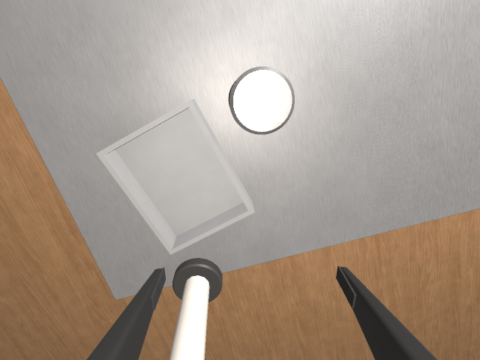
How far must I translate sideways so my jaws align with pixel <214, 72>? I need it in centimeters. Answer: 3.7 left
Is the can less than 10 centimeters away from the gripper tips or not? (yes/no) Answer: no
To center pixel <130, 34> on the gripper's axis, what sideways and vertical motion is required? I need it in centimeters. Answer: 15.1 left / 14.1 up
